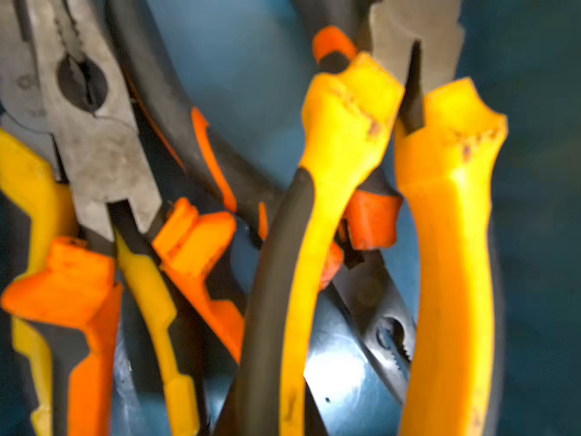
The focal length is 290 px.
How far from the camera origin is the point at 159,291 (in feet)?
0.255

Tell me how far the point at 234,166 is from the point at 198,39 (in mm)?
42

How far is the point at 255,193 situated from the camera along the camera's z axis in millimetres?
78

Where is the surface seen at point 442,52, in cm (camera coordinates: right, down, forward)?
(3.4, -3.5, 7.0)

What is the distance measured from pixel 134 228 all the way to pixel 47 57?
1.61 inches

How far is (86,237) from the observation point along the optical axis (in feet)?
0.211

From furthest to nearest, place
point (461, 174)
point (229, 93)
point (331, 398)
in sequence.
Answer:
point (331, 398) → point (229, 93) → point (461, 174)

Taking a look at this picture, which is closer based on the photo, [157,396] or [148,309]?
[148,309]

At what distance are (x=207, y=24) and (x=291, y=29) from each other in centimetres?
2.6

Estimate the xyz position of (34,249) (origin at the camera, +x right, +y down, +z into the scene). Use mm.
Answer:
(-65, 8, 68)

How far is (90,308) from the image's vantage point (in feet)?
0.199

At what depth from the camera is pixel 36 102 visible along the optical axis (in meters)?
0.068

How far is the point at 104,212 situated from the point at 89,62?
33 mm

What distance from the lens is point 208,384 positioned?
10.3 cm

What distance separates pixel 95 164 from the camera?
0.065 m

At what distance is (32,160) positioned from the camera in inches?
2.67

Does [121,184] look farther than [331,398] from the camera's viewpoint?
No

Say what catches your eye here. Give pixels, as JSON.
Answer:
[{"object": "heaped pliers", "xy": [335, 190]}]
